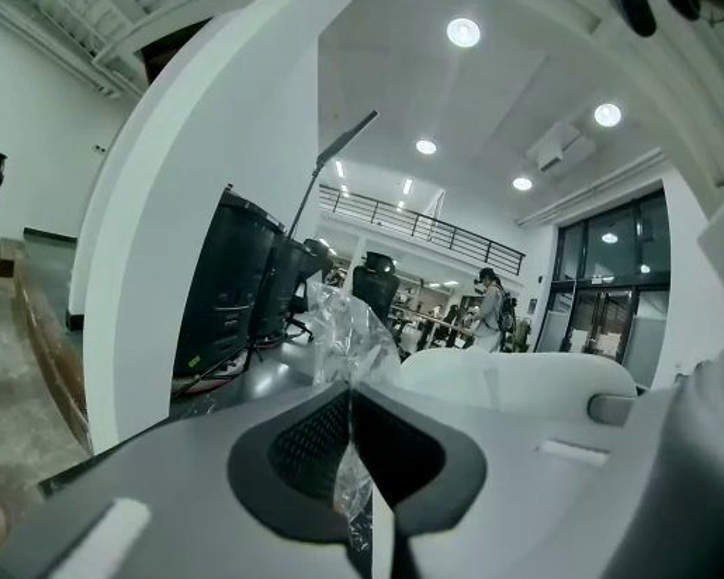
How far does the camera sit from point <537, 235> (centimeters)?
Around 529.4 cm.
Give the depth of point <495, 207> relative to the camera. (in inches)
It's roughly 238.2 in from the lens.
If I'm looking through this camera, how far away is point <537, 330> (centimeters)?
It's 471.8 cm away.
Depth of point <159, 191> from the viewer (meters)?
Approximately 0.329 m.
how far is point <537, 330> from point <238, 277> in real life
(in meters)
About 6.540 m.
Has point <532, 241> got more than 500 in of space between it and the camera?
No
